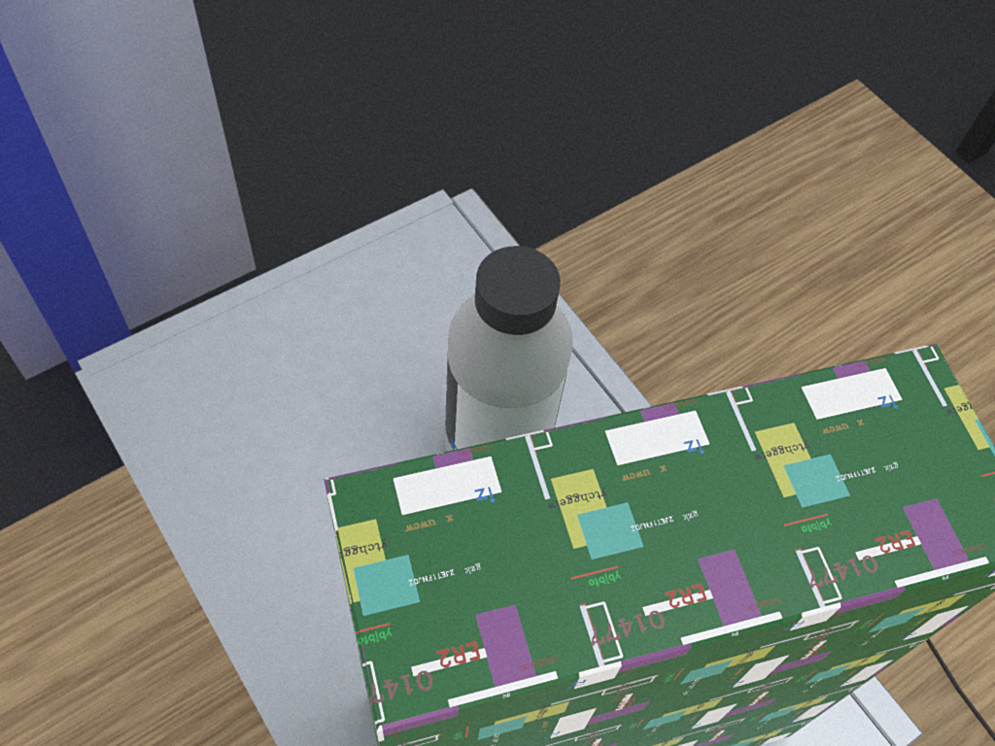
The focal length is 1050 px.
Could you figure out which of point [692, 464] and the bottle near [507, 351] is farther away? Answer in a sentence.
The bottle near [507, 351], it's more distant.
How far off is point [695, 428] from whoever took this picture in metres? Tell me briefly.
0.251 meters.
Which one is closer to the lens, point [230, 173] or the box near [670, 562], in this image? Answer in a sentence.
The box near [670, 562] is the nearer one.
